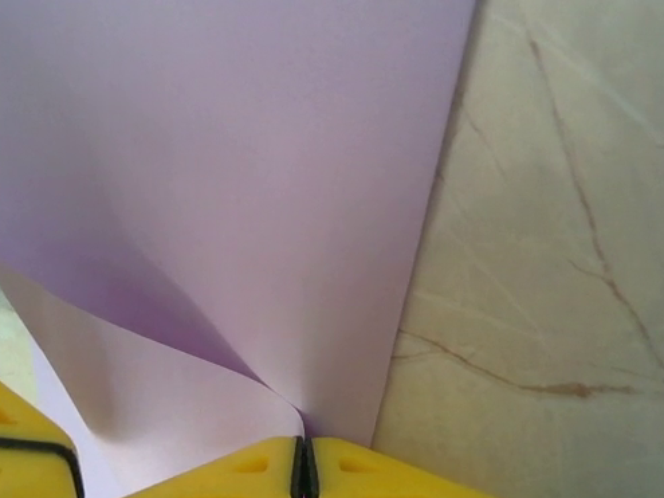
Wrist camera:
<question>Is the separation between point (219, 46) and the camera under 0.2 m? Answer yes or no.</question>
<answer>Yes</answer>
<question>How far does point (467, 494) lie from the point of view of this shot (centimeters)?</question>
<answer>Roughly 6.9 cm</answer>
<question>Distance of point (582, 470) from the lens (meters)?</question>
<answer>Roughly 0.070 m</answer>
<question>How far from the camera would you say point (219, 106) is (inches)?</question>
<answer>Roughly 3.1 in</answer>
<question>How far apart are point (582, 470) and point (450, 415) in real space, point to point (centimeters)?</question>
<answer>Roughly 1.8 cm</answer>
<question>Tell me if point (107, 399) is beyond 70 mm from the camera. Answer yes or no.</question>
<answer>Yes</answer>
